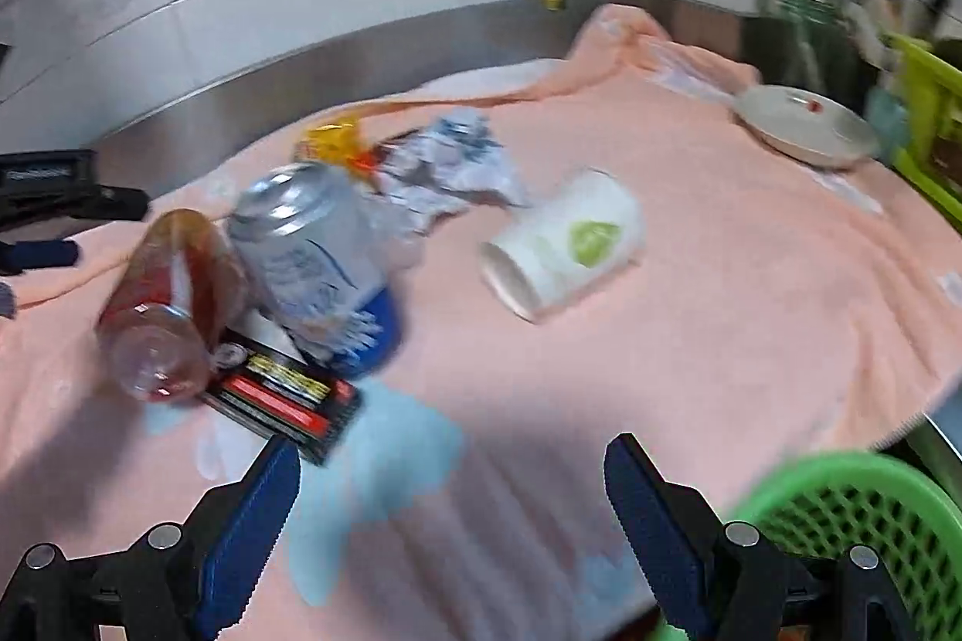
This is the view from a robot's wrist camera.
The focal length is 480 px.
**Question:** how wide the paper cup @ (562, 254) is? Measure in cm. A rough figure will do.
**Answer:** 6cm

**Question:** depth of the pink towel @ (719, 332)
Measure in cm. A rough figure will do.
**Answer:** 25cm

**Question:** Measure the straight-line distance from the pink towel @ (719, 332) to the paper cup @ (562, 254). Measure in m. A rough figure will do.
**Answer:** 0.11m

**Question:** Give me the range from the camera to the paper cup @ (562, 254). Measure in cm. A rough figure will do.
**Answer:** 25cm

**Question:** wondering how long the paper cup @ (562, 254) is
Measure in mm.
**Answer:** 103mm

